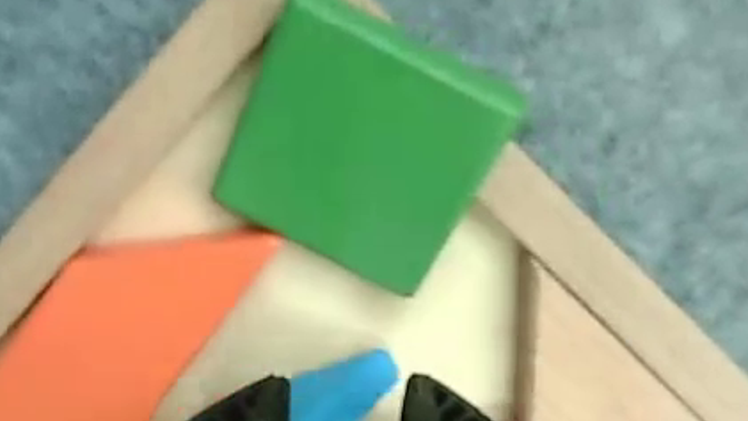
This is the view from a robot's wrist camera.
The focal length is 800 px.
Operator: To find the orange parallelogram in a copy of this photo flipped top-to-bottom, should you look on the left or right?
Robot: Left.
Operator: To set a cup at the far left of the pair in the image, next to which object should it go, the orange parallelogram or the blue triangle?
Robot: The orange parallelogram.
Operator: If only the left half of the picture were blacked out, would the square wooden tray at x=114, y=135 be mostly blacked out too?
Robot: Yes.
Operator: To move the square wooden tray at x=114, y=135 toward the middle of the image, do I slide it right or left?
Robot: Right.
